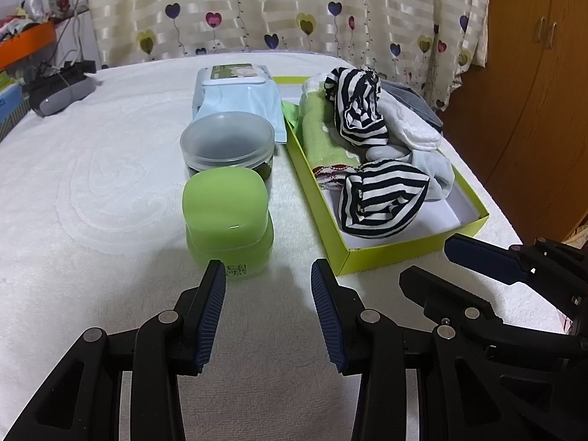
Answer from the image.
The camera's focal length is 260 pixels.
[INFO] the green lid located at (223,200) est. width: 5cm
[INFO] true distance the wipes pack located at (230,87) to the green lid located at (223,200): 14cm
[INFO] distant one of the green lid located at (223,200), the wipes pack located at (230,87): The wipes pack
